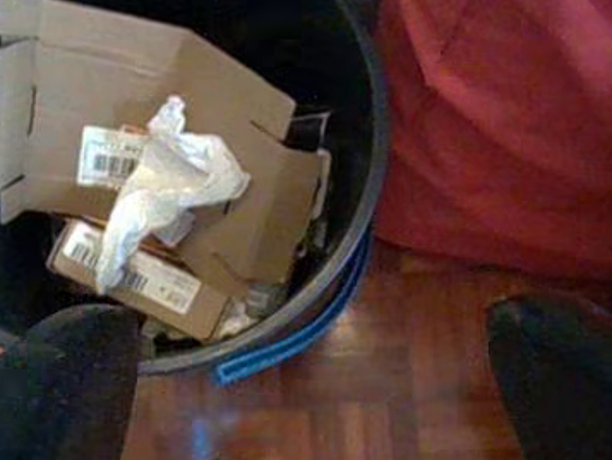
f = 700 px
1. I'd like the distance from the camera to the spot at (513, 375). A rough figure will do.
97 mm
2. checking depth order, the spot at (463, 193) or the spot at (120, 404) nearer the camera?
The spot at (120, 404)
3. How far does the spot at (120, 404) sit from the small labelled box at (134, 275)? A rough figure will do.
422 mm
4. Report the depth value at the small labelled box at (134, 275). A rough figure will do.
504 mm
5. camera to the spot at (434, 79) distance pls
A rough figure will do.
426 mm
